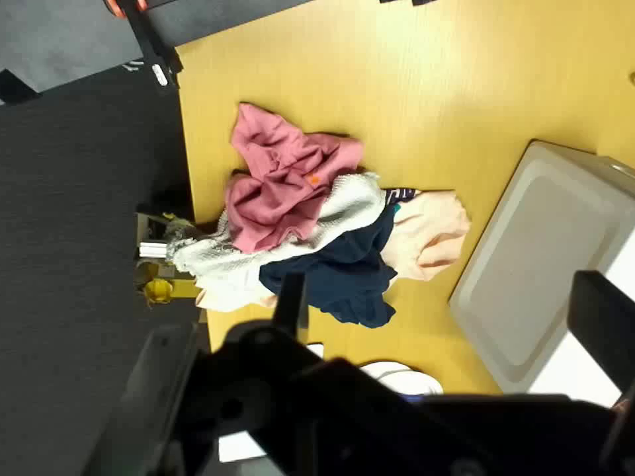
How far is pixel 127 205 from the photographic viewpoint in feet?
5.129

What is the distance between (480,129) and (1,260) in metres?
1.476

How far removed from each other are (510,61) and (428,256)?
0.349 metres

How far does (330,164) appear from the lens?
699 millimetres

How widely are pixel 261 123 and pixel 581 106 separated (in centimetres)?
52.3

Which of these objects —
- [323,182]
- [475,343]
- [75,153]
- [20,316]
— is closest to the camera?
[323,182]

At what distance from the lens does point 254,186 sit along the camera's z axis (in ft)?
2.333

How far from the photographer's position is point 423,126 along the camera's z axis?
0.742 meters

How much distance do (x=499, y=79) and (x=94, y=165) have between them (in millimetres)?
1202

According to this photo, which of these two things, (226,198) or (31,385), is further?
(31,385)

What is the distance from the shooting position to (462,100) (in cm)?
73.2

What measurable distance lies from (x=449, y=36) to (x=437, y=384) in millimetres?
708

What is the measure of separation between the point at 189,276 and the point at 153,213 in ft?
0.902

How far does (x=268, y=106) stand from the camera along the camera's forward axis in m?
0.690

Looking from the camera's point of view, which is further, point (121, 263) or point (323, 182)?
point (121, 263)

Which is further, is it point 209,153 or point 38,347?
point 38,347

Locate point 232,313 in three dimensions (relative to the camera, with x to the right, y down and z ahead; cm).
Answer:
(-14.6, 13.1, 85.8)

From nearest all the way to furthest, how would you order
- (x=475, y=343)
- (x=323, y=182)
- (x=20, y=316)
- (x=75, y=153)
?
(x=323, y=182)
(x=475, y=343)
(x=75, y=153)
(x=20, y=316)

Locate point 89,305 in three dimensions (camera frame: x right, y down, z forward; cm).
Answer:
(-76.2, 22.6, 170.3)

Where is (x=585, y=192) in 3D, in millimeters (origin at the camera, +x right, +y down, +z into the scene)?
(374, -64, 651)

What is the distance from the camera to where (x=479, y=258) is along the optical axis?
875 mm

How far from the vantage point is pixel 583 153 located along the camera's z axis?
808mm

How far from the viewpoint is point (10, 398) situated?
1818 mm
